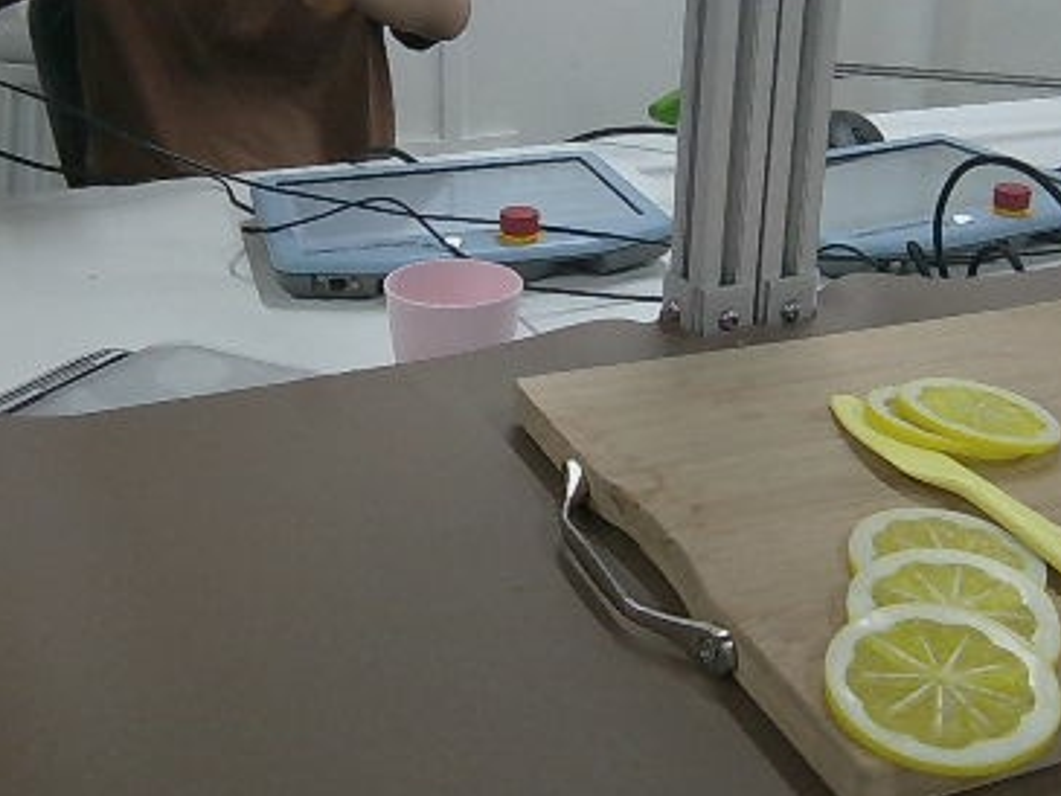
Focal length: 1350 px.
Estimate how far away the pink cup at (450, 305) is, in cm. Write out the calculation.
Actual size ≈ 7.1 cm
Opposite edges: (387, 315), (519, 295)
Size in pixels = sqrt((519 - 387)^2 + (315 - 295)^2) = 134 px
Distance = focal length * actual size / size in pixels = 1350 * 7.1 / 134 = 71.5 cm
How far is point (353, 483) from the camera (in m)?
0.48
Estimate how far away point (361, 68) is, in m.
1.56
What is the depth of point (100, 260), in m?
1.01
